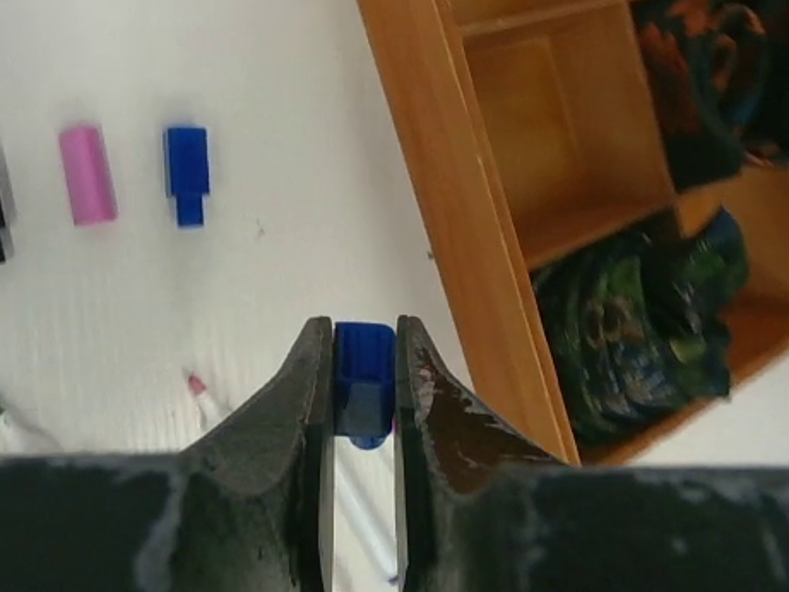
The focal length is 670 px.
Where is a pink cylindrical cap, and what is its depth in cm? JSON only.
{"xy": [83, 142], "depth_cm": 20.8}
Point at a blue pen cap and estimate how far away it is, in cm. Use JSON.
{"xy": [363, 384], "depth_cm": 12.4}
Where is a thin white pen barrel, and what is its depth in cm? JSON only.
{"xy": [363, 520], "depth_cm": 25.3}
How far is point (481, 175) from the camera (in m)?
0.23
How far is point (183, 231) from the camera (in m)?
0.23
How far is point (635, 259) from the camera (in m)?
0.24
